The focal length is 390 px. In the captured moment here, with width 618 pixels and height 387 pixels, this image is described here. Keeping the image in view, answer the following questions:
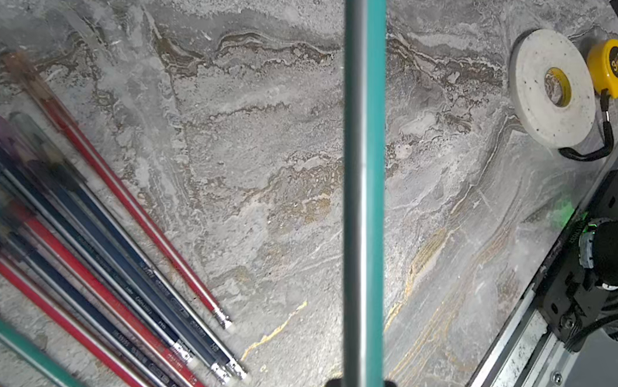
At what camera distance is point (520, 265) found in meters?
0.35

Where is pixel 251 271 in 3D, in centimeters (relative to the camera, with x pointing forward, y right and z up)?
(27.7, -3.7, -4.9)

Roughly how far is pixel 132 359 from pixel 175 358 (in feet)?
0.07

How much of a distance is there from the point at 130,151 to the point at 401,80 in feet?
0.70

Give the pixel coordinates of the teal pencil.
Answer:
[365, 126]

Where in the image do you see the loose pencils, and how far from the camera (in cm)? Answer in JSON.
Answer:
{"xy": [76, 277], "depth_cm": 24.6}

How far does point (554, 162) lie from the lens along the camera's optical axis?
1.252ft

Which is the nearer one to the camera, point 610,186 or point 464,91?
point 464,91

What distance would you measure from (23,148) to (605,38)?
577 millimetres

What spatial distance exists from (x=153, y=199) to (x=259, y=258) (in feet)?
0.25

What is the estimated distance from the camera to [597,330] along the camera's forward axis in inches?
14.52

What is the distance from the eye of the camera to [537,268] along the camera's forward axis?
0.36 m

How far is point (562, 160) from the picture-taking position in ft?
1.27

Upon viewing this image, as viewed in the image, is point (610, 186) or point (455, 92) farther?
point (610, 186)

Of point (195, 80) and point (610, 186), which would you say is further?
point (610, 186)

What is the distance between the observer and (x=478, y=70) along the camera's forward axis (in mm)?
361

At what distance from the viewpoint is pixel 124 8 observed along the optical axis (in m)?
0.27

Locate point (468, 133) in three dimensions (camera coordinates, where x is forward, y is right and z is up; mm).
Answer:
(350, 151, 53)

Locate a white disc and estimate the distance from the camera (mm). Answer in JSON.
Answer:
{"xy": [551, 95], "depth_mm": 389}

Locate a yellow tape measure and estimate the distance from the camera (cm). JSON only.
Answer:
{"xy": [608, 67], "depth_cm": 38.8}

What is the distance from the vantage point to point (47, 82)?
0.833 ft
